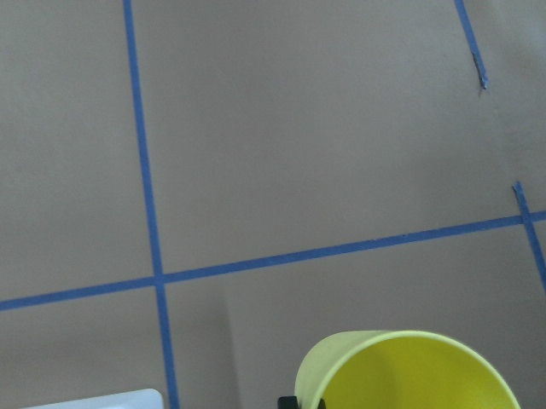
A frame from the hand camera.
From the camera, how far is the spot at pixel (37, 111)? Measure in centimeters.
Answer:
45.9
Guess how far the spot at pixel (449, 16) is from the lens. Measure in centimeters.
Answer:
47.8
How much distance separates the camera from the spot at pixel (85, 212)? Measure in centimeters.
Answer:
43.5
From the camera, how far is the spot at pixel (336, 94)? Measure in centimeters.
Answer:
46.0
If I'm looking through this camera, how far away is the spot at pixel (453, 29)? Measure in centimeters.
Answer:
47.5
